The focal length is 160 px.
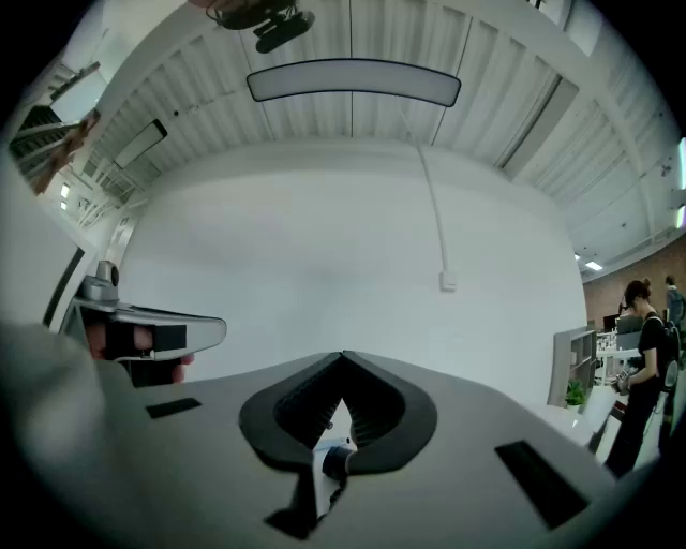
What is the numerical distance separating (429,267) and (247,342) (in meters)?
0.97

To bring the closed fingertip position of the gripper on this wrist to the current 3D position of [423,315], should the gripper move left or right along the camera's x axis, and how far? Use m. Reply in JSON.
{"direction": "right", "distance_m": 0.381}

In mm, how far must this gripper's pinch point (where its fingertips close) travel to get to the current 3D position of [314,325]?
635

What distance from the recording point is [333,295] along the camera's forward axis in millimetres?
745

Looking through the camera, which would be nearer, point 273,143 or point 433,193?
point 433,193

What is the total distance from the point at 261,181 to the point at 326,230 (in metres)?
0.67

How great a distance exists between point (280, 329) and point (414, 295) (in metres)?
0.65

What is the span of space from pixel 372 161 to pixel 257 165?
35.54 inches

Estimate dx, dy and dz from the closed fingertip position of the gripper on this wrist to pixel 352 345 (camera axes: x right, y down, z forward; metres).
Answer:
(0.043, 0.262, 0.565)

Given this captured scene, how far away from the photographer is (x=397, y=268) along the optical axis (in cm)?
77.6

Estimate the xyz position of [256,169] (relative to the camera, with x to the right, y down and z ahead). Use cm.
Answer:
(-68.2, -81.3, 104.9)

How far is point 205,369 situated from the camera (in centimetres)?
61.9

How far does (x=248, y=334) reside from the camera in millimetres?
686

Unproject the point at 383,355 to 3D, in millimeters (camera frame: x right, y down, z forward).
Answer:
(172, 357, 653)

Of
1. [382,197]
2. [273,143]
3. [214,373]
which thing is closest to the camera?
[214,373]

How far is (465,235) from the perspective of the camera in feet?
2.70

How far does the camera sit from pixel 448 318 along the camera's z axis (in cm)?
68.9

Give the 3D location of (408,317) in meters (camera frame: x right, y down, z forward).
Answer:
(0.299, 0.203, 0.701)

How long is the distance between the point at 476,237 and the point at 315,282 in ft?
3.23

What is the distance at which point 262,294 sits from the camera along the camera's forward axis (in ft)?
2.46

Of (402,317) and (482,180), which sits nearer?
(402,317)

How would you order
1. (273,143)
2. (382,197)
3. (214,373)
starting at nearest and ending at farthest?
(214,373) < (382,197) < (273,143)

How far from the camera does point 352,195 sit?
0.93 metres

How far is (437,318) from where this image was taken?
692 mm

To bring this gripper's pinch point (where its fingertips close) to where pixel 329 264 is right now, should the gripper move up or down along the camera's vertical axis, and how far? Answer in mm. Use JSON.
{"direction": "up", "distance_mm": 99}

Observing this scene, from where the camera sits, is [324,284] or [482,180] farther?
[482,180]

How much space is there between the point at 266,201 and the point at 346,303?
2.696 ft
